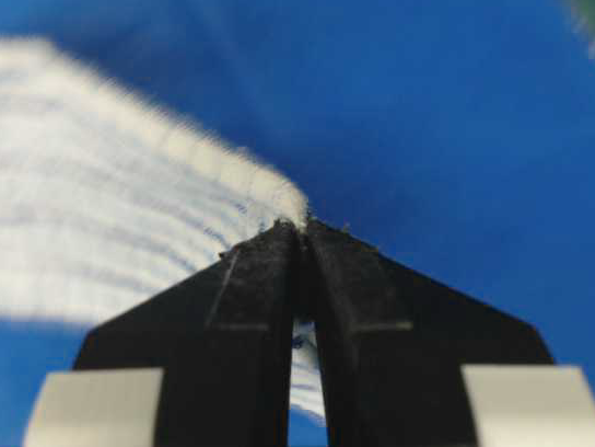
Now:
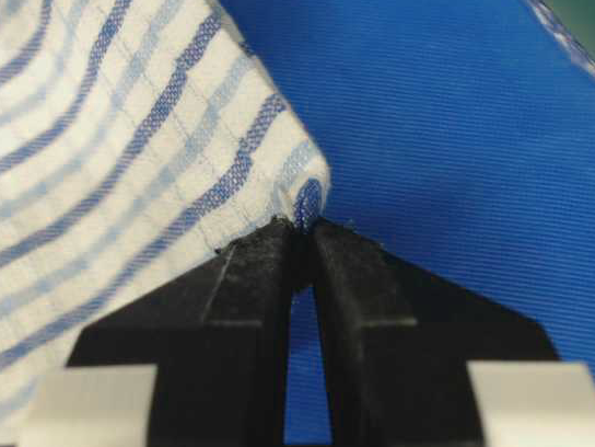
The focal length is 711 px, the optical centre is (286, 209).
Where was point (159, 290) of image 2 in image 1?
on the gripper
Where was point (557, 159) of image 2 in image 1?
[591, 142]
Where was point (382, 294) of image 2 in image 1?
on the gripper
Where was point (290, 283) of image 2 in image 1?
on the gripper
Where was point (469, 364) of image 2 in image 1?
on the gripper
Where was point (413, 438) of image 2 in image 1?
on the gripper
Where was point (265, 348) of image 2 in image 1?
on the gripper
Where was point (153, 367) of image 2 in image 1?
on the gripper
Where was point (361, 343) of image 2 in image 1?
on the gripper
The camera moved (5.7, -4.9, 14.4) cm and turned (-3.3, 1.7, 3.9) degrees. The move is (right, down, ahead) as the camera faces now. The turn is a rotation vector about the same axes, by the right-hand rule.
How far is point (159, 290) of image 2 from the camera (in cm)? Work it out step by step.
Same point in image 1: it moves with the camera, so can't triangulate
Depth by eye ≈ 10.3 cm
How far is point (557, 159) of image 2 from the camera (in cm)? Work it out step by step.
Same point in image 1: (591, 142)
Lens distortion: small
With the camera's turn undone = (591, 142) rotated by (3.3, -1.7, -3.9) degrees = (562, 82)
Parallax in y = 82 − 159 = -77 px
Pixels from centre = 82 − 209 = -127 px
Depth = (focal length × move down − pixels from centre × move ahead) / parallax = (711 × (-4.9) − (-127) × 14.4) / (-77) = (-3483.9 − (-1828.8)) / (-77) = -1655.1 / (-77) = 21.5 cm
